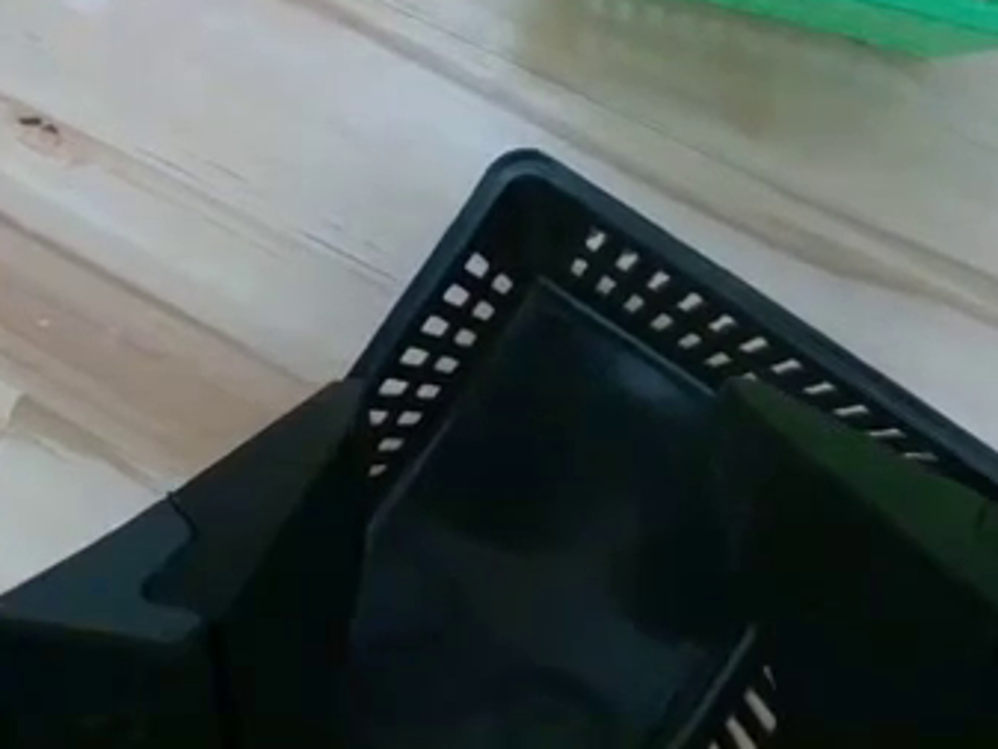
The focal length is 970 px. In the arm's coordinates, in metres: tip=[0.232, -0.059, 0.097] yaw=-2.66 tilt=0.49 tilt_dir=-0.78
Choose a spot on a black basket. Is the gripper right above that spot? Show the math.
Black basket: at (519, 353)
Going straight down, the gripper lands at: (579, 392)
Offset right in the picture ~ -0.013 m
Offset up in the picture ~ 0.009 m
Picture right, in the arm's axes = (cos(yaw), sin(yaw)) = (cos(-2.66), sin(-2.66)) = (-0.886, -0.463)
Picture up, in the arm's axes = (-sin(yaw), cos(yaw)) = (0.463, -0.886)
Move = offset right * picture right + offset up * picture up = -0.013 * (-0.886, -0.463) + 0.009 * (0.463, -0.886) = (0.016, -0.002) m
Goal = tip + move = (0.232, -0.059) + (0.016, -0.002) = (0.248, -0.061) m
Distance to move = sqrt(0.016**2 + (-0.002)**2) = 0.016 m
Lined up (within 0.02 m)? 0.016 < 0.02, so yes
